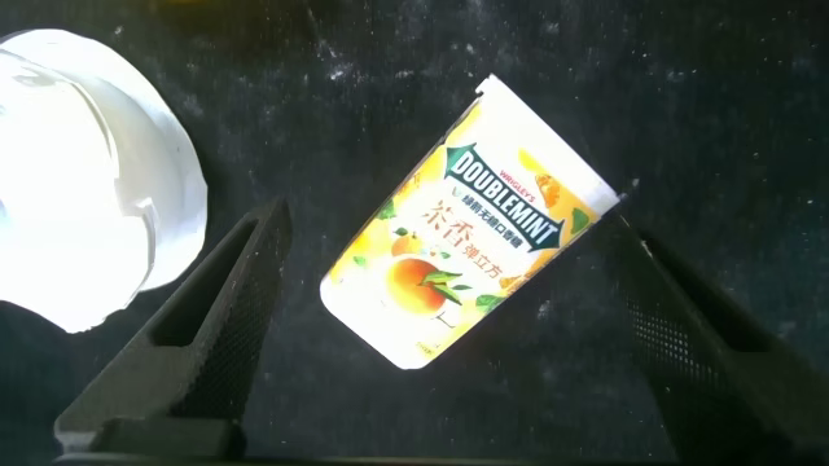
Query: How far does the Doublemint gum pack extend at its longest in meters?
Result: 0.079
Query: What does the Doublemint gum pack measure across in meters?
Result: 0.041
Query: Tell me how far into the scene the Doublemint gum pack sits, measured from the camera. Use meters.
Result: 0.109
